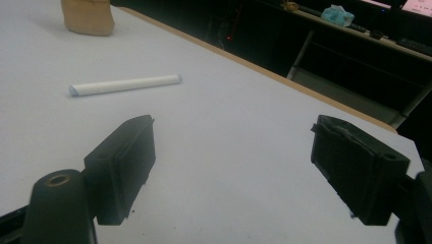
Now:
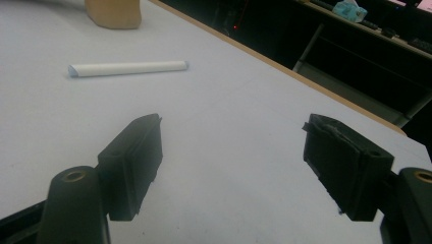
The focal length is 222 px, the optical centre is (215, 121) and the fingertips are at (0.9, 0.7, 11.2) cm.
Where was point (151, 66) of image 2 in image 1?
[146, 81]
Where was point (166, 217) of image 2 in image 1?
[160, 220]
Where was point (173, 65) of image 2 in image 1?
[167, 79]
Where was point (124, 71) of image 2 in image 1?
[121, 88]
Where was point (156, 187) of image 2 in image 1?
[150, 192]
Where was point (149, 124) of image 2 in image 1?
[140, 125]
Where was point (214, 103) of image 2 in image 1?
[207, 112]
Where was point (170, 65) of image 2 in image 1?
[164, 79]
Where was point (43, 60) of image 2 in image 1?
[45, 82]
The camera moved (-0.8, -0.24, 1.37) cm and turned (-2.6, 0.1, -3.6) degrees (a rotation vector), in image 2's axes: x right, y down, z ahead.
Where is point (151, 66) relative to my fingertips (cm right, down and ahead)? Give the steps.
Match in image 1: (146, 81)
Lens distortion: small
Corrected for the turn = (146, 81) rotated by (2.6, -0.1, 3.6) degrees = (148, 66)
Disparity in x = 148 - 151 = -3 px, too small to triangulate
Depth by eye ≈ 27.9 cm
Right of the camera = (x - centre x) · depth / focal length = (151 - 215) · 27.9 / 222 = -8.0 cm
Down from the camera = (y - centre y) · depth / focal length = (66 - 121) · 27.9 / 222 = -6.9 cm
Offset = (right, down, depth) - fingertips = (-8.0, -6.9, 27.9) - (0.9, 0.7, 11.2) = (-8.9, -7.6, 16.7) cm
Between the fingers? no
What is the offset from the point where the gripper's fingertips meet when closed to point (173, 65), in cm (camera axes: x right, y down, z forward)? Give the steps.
Match in image 1: (167, 79)
Lens distortion: small
Corrected for the turn = (167, 79) rotated by (2.6, -0.1, 3.6) degrees = (169, 65)
Disparity in x = 169 - 173 = -4 px, too small to triangulate
Depth by eye ≈ 29.8 cm
Right of the camera = (x - centre x) · depth / focal length = (173 - 215) · 29.8 / 222 = -5.6 cm
Down from the camera = (y - centre y) · depth / focal length = (65 - 121) · 29.8 / 222 = -7.5 cm
Offset = (right, down, depth) - fingertips = (-5.6, -7.5, 29.8) - (0.9, 0.7, 11.2) = (-6.5, -8.2, 18.6) cm
Between the fingers? no
